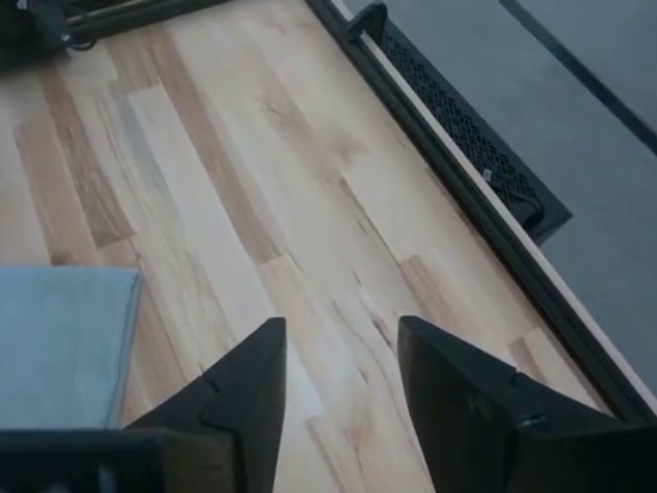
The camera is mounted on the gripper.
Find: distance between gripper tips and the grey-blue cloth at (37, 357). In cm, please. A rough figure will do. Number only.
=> 37
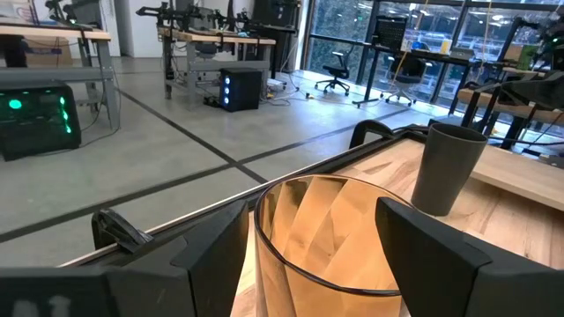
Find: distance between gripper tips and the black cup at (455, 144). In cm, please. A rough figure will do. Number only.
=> 36
